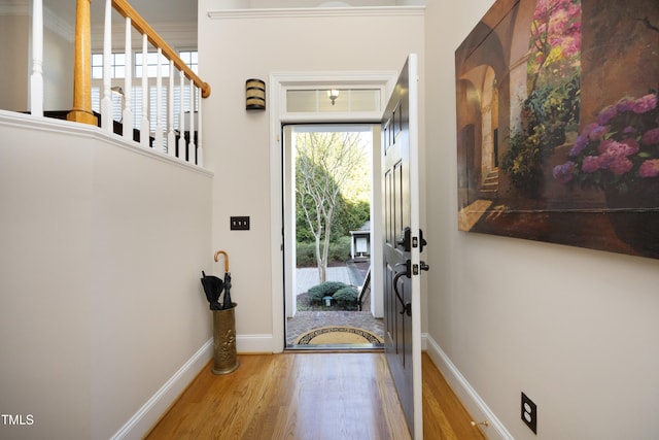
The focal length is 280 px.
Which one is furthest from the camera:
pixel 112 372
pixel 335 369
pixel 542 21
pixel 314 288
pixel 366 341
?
pixel 314 288

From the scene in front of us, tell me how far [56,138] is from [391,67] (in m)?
2.32

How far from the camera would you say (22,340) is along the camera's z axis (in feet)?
3.57

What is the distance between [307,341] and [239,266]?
1011mm

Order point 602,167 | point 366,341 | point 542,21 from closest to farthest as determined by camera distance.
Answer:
point 602,167, point 542,21, point 366,341

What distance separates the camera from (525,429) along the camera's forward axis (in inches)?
46.6

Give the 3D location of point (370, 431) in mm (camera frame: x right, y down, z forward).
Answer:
(222, 1153, 1521)

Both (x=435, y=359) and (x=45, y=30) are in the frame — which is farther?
(x=45, y=30)

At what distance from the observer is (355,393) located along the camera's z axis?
1.85m

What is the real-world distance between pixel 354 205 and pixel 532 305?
16.8 ft

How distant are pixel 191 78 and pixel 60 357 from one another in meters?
1.96

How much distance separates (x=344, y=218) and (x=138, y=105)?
4263 mm

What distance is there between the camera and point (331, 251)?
659cm

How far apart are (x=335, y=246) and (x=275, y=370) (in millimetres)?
4457

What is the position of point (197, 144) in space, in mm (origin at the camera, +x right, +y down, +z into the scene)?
(-1140, -648, 2398)

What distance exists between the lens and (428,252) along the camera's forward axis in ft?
7.63

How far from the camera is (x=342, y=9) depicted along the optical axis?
2.39 meters

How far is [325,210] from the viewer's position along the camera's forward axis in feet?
18.4

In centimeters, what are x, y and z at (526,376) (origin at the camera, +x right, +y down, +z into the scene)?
(84, 66, 118)

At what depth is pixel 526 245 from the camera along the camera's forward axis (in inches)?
46.4

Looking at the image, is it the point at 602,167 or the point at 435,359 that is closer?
the point at 602,167

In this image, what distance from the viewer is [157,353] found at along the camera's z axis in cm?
161
